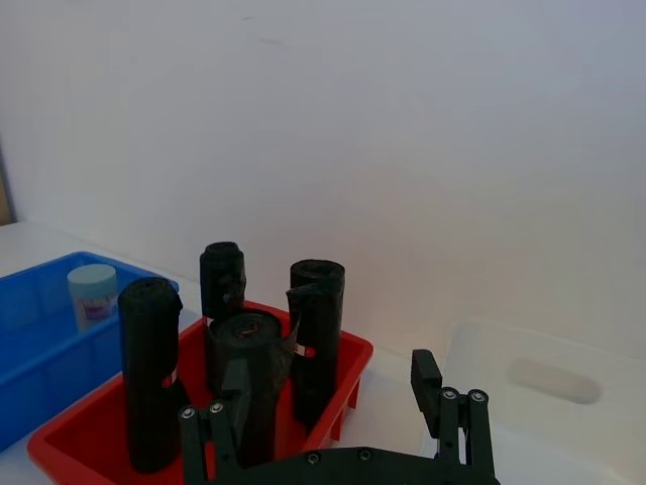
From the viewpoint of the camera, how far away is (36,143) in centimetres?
69.8

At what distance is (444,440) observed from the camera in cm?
12.1

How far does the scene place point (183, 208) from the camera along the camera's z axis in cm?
59.5

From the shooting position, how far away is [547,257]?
1.288ft

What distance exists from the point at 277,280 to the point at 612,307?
388mm

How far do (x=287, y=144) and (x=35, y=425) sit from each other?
379 mm

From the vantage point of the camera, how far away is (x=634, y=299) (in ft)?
1.212

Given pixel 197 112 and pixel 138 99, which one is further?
pixel 138 99

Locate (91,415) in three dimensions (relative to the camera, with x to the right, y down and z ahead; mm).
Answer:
(-177, 133, 303)

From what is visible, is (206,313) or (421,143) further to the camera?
(421,143)

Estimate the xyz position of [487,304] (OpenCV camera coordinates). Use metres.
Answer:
(0.182, 0.068, 0.436)

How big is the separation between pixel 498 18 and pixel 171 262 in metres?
0.549

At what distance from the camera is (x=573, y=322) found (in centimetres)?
40.1

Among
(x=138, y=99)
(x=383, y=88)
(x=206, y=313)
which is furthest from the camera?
(x=138, y=99)

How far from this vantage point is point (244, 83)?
0.482 m

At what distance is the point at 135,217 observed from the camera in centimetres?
65.0

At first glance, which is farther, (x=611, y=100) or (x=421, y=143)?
(x=421, y=143)

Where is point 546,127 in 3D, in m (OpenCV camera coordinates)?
(0.204, -0.104, 0.357)

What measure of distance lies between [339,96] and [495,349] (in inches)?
12.01

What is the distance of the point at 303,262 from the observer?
351 millimetres

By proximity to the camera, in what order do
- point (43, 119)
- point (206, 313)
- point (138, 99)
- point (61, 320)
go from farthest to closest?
point (43, 119)
point (138, 99)
point (61, 320)
point (206, 313)

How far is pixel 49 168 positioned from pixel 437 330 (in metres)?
0.709

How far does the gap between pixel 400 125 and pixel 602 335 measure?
0.293 meters
